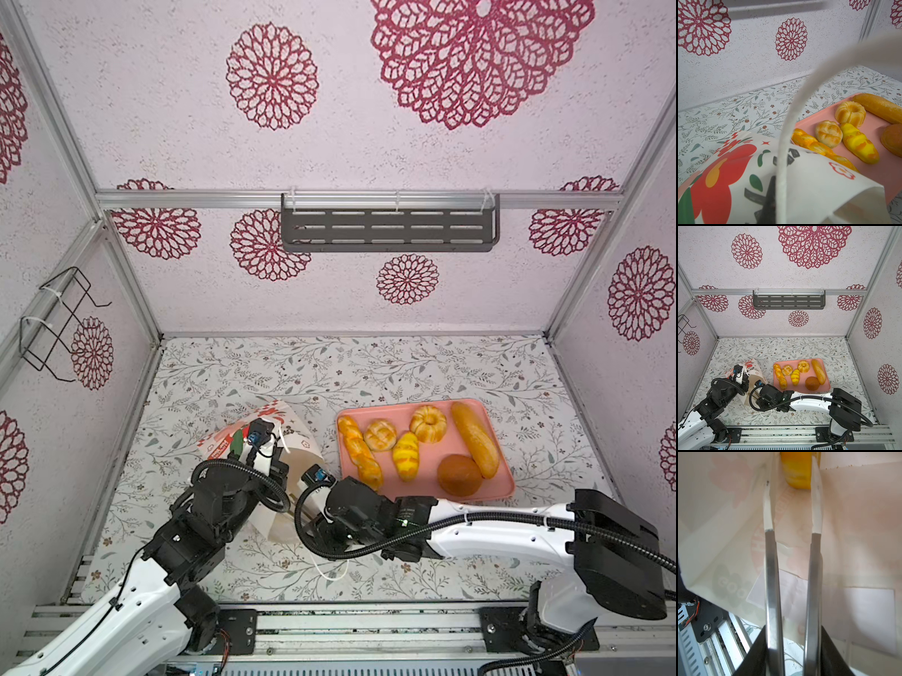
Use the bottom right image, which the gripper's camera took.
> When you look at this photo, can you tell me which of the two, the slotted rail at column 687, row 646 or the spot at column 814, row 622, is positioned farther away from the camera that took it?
slotted rail at column 687, row 646
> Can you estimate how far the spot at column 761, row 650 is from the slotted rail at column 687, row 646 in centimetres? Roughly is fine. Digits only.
27
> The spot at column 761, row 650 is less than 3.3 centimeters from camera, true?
No.
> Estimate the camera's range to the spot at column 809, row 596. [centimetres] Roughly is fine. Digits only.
8
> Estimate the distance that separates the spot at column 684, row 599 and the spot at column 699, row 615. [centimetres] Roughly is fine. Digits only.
4
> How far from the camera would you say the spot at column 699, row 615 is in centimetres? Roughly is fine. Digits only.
24
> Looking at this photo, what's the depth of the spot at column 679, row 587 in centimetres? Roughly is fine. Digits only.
22
